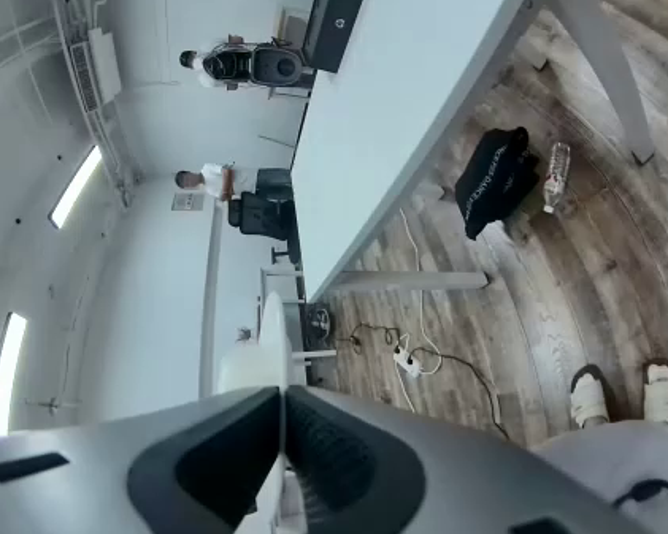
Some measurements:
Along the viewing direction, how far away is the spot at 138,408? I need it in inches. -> approximately 75.6 in
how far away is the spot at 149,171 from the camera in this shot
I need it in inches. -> approximately 133.2 in
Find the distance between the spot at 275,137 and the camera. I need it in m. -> approximately 3.569 m
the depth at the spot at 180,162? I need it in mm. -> approximately 3443 mm
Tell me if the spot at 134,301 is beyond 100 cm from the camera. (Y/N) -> Y
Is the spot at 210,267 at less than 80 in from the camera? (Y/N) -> N
